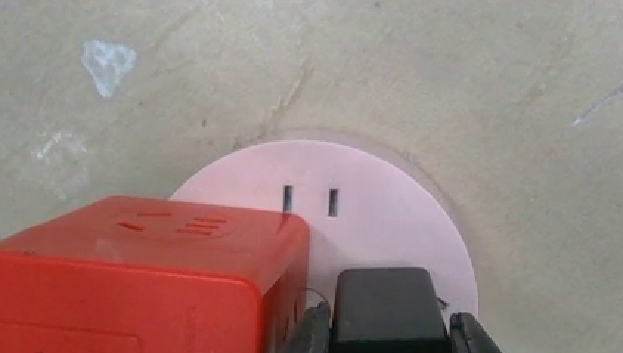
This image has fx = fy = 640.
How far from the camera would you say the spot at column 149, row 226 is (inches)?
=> That's 6.2 inches.
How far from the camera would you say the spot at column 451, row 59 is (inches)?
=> That's 7.7 inches.
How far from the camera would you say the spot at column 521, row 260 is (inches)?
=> That's 7.9 inches.
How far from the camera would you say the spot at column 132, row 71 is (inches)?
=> That's 8.3 inches.
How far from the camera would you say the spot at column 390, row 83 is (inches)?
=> That's 7.9 inches.
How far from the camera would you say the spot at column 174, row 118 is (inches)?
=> That's 8.3 inches.
